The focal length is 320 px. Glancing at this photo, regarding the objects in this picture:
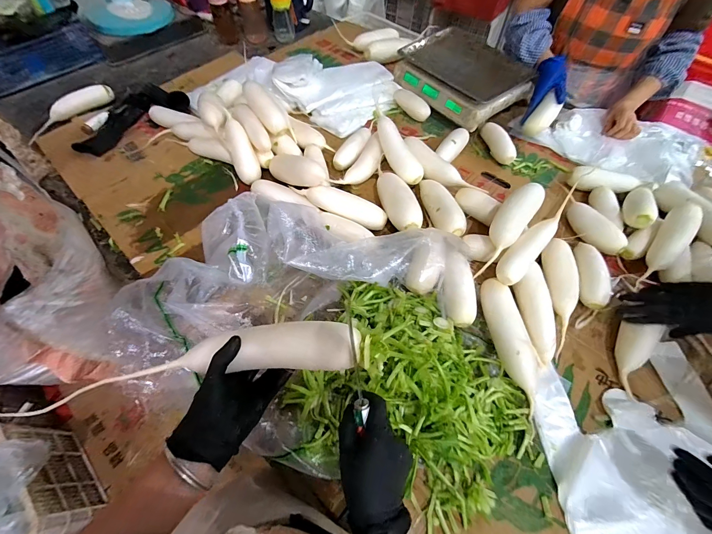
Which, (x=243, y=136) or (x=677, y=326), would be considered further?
(x=243, y=136)

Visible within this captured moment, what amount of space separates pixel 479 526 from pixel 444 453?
0.342ft

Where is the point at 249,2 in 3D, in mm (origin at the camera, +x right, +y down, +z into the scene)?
(-382, -953, 1135)

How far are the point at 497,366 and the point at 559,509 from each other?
0.655ft

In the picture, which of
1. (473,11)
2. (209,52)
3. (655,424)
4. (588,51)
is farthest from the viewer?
(473,11)

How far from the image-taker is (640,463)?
0.472 m

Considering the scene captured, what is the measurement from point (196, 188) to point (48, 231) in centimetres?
29.3

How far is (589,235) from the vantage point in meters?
0.685

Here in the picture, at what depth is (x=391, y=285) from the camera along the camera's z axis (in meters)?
0.630

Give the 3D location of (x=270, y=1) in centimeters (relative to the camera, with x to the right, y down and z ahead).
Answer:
(-30.0, -93.5, 111.1)

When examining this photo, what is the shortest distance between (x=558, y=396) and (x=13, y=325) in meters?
0.965

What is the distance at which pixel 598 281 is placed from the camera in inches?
23.42

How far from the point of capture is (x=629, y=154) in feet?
2.817

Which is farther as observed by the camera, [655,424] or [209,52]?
[209,52]

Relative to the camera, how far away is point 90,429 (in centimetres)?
128.9

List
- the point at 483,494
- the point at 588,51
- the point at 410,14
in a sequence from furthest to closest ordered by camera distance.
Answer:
1. the point at 410,14
2. the point at 588,51
3. the point at 483,494

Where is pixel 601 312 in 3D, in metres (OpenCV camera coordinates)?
(0.472, 0.088, 0.607)

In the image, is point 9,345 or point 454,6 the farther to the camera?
point 454,6

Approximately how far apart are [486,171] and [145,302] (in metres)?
0.831

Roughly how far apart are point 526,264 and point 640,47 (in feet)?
2.661

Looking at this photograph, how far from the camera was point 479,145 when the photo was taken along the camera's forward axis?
888 mm

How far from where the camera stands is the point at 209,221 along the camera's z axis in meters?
0.642

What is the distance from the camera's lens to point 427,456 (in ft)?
1.473
